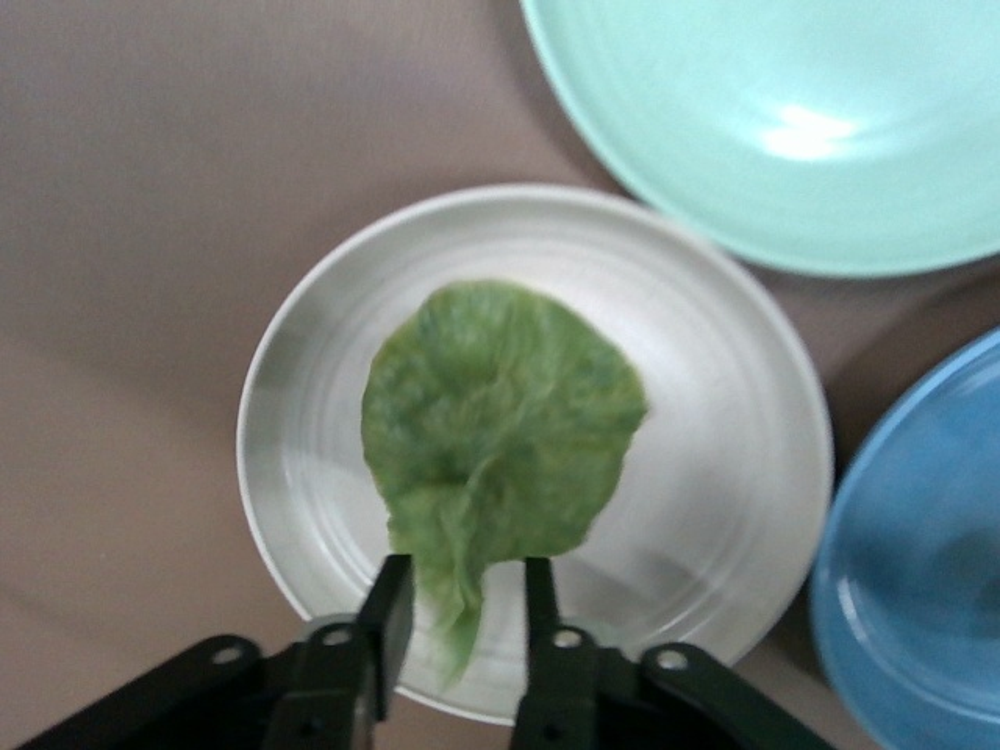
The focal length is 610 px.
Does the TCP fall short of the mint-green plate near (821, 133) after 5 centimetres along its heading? no
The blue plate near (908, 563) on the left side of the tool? no
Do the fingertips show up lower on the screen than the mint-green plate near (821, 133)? yes
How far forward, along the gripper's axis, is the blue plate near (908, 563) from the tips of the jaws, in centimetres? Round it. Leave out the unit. 5
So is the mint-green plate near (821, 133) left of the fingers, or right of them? right
